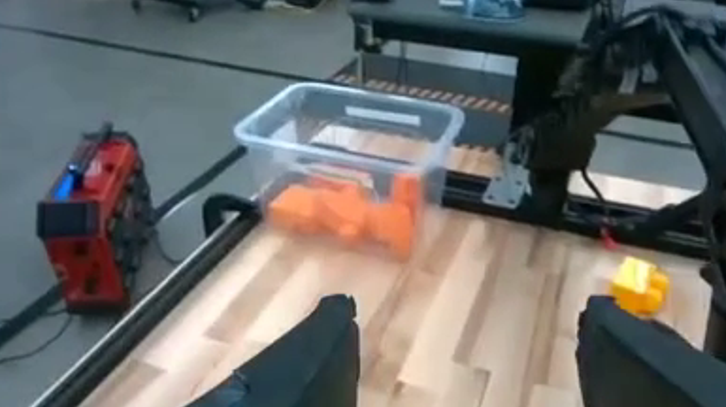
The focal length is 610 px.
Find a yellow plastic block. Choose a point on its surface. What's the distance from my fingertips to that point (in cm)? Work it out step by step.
Where the fingertips would meet: at (471, 323), depth ≈ 11.0 cm
Yellow plastic block: at (642, 283), depth ≈ 70.3 cm
Ahead = object depth − fingertip depth = 70.3 − 11.0 = 59.3 cm
Right of the fingertips ≈ 25.2 cm
Down from the fingertips ≈ 5.8 cm
Total distance = √(ahead² + right² + down²) = √(59.3² + 25.2² + 5.8²) = 64.7 cm
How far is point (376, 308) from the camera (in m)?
0.702
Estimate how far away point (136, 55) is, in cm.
368.9
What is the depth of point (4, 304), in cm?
187.9
